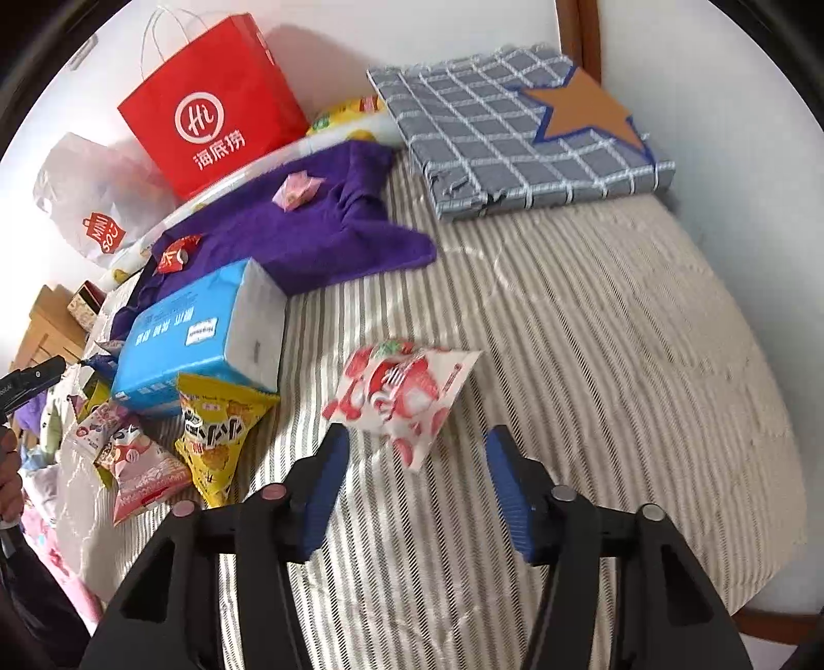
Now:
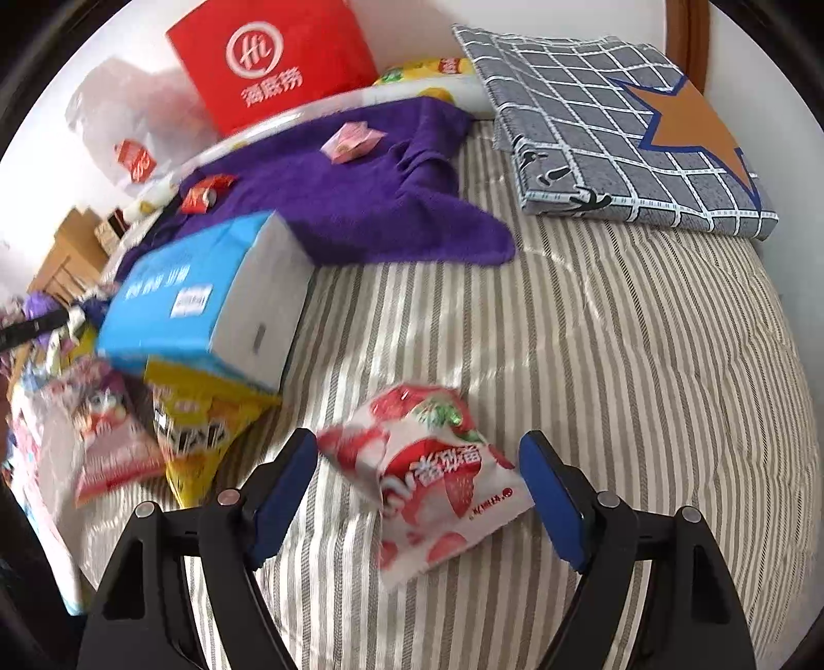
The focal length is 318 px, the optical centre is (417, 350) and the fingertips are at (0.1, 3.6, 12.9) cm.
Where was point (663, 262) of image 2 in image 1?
[562, 232]
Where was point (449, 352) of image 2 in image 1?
[398, 334]
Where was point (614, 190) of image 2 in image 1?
[508, 186]
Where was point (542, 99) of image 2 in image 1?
[444, 124]
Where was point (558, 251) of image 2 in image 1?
[471, 245]
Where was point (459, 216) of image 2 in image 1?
[389, 236]
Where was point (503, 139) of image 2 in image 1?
[416, 166]
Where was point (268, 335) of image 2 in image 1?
[263, 350]
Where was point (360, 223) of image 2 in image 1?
[315, 255]
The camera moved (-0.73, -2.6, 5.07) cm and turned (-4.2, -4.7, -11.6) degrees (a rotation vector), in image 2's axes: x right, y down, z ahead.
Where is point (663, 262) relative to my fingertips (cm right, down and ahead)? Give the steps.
In image 1: (562, 232)
Lens distortion: too large to triangulate
Depth ≈ 15.0 cm
Right of the camera ≈ 15.5 cm
Down from the camera ≈ -5.5 cm
From the fingertips = (right, down, depth) − fingertips = (15.5, -5.5, 15.0) − (0.1, 3.6, 12.9) = (15.4, -9.1, 2.1) cm
Between the fingers? no
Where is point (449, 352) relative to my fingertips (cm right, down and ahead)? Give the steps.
In image 1: (398, 334)
Lens distortion: small
With the camera's turn undone = (398, 334) rotated by (4.2, 4.7, 11.6) degrees = (430, 310)
Parallax in y = 310 − 352 = -42 px
Pixels from centre = 310 − 350 = -40 px
Depth = (focal length × move down − pixels from centre × move ahead) ÷ parallax = (318 × (-2.6) − (-40) × 5.07) ÷ (-42) = (-826.8 − (-202.8)) ÷ (-42) = -624 ÷ (-42) = 14.9 cm
Right of the camera = (x − centre x) × depth ÷ focal length = (449 − 417) × 14.9 ÷ 318 = 1.5 cm
Down from the camera = (y − centre y) × depth ÷ focal length = (352 − 350) × 14.9 ÷ 318 = 0.1 cm
From the fingertips = (right, down, depth) − fingertips = (1.5, 0.1, 14.9) − (0.1, 3.6, 12.9) = (1.4, -3.5, 2.0) cm
Between the fingers? no
